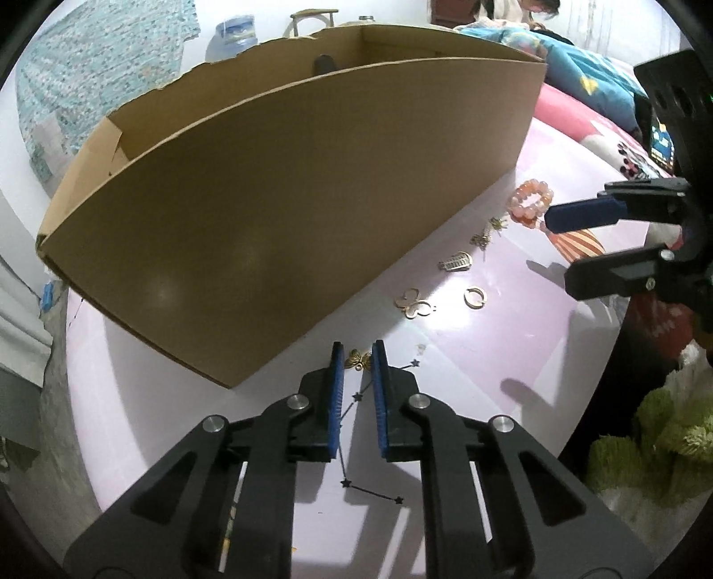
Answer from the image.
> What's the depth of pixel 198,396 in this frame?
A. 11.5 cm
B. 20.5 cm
A
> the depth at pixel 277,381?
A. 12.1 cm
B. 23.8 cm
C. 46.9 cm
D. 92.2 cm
A
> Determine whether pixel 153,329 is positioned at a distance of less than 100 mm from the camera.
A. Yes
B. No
A
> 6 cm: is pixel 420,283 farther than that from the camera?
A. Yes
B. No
A
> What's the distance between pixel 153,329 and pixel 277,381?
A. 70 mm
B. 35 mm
A
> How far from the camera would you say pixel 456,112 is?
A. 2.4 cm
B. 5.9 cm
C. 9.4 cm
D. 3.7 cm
C
